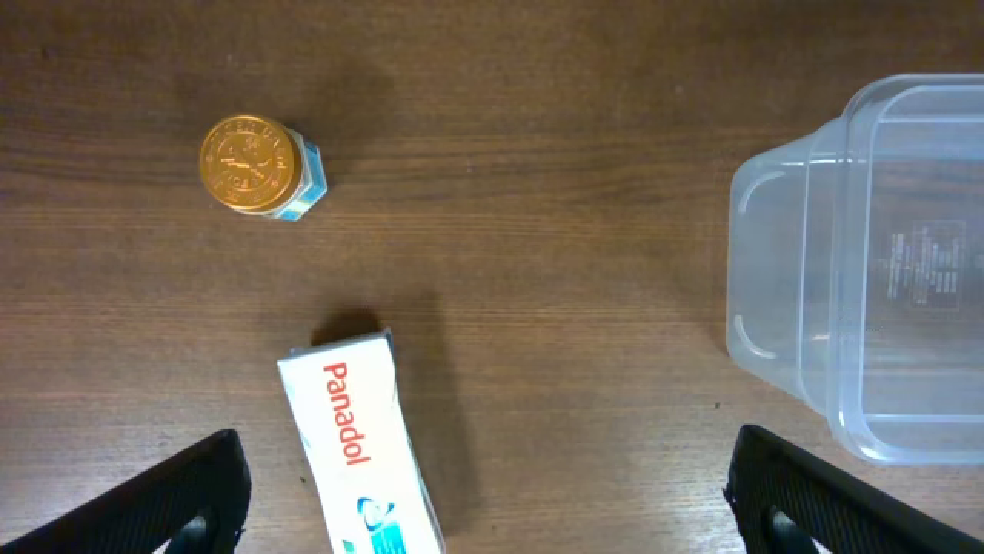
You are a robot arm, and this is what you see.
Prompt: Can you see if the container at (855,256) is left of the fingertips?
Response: no

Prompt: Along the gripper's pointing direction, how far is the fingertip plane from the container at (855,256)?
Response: 84 mm

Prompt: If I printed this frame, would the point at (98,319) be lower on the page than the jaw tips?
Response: no

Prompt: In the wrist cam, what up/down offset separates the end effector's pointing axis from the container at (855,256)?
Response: up 5 mm

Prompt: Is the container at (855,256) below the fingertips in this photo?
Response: no

